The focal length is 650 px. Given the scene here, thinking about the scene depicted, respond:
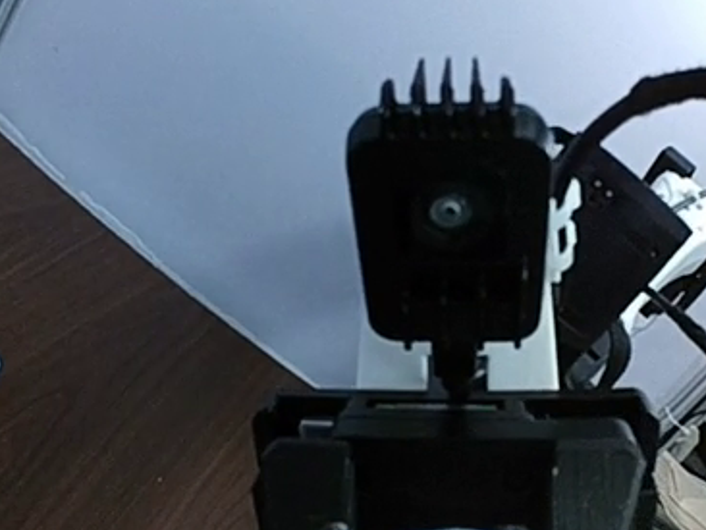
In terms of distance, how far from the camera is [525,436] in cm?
13.3

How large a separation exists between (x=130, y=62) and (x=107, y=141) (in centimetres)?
10.7

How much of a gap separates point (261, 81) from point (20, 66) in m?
0.367

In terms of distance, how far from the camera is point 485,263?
0.123m

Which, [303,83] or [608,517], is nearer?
[608,517]

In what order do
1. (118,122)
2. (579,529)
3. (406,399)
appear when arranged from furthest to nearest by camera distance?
(118,122), (406,399), (579,529)

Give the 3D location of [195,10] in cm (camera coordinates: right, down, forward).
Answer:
(-19.2, -29.8, 71.7)

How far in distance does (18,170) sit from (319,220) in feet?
1.228

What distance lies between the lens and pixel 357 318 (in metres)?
0.786

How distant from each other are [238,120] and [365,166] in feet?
2.180

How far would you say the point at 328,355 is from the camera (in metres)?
0.807

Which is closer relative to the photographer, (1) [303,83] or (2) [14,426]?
(2) [14,426]

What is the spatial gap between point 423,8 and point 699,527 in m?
0.738

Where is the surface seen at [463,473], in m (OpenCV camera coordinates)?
(0.024, 0.046, 0.136)

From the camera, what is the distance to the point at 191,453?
55.4 cm

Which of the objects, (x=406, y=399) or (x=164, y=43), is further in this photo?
(x=164, y=43)

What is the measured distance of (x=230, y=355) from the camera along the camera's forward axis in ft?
2.316

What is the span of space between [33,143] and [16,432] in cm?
50.2

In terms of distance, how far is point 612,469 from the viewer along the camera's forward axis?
0.399 ft

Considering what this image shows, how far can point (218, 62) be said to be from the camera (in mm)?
729

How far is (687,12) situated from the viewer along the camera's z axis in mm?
596

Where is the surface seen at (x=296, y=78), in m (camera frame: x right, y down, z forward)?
(-0.067, -0.211, 0.715)

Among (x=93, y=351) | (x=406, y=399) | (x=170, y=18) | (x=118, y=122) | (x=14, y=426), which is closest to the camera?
(x=406, y=399)
